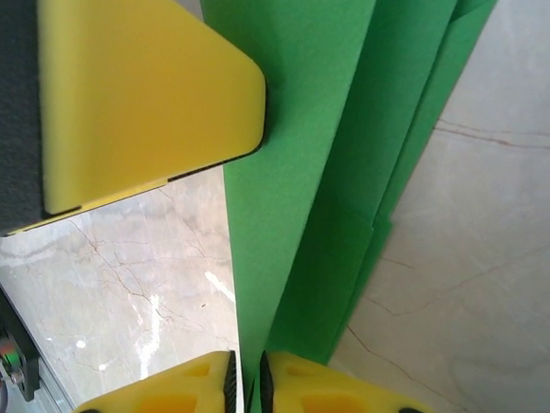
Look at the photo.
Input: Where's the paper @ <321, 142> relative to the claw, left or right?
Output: Confirmed: right.
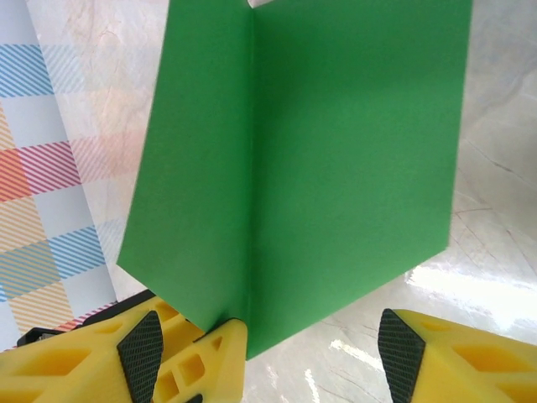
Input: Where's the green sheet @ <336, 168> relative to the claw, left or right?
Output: Confirmed: right.
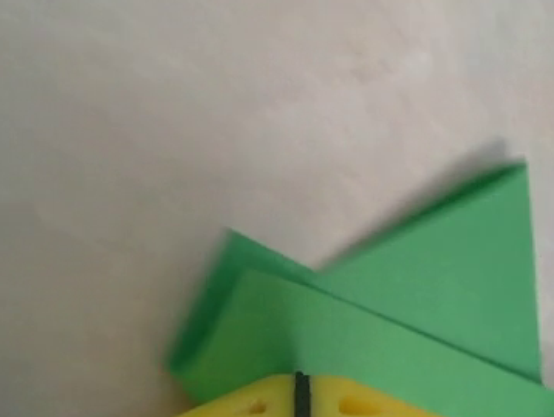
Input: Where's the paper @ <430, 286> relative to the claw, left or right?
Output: Confirmed: right.
